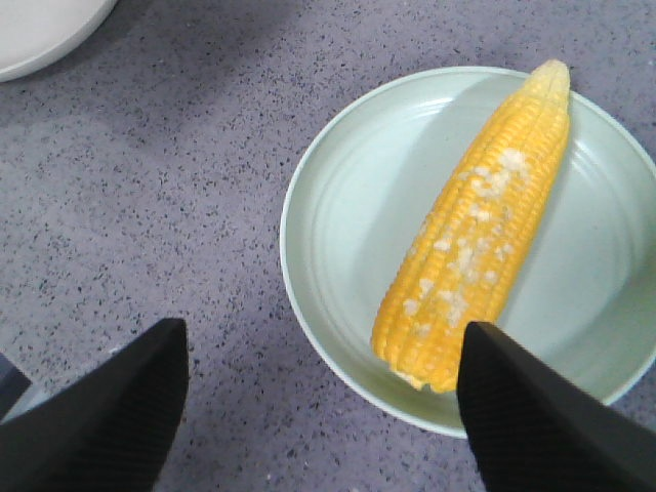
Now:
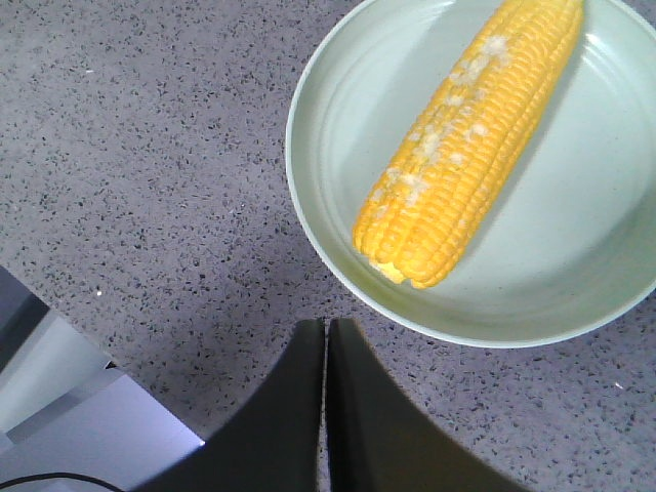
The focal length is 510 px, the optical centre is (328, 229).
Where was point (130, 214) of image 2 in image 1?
[128, 299]
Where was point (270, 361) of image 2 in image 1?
[262, 450]
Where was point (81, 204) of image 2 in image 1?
[80, 289]
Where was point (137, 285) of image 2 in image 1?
hidden
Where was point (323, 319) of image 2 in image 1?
[316, 405]
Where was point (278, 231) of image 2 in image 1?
[272, 315]
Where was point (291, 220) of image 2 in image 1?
[285, 305]
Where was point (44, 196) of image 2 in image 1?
[44, 281]
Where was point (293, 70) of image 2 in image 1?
[288, 160]
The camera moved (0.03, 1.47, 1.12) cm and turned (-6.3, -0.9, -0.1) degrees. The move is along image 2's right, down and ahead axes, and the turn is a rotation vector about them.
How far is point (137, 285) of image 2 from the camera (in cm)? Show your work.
Same point in image 1: hidden, so can't triangulate
Estimated depth ≈ 26.5 cm
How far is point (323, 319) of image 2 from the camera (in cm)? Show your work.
Same point in image 1: (316, 405)
Lens distortion: small
Corrected for the turn = (316, 405) rotated by (6.3, 0.9, 0.1) degrees = (324, 344)
Shift in y = 344 − 319 = 25 px
Pixels from centre = 344 − 229 = 115 px
Depth = (focal length × move down − pixels from centre × move ahead) / shift = (510 × 1.47 − 115 × 1.12) / 25 = (749.7 − 128.8) / 25 = 620.9 / 25 = 24.8 cm
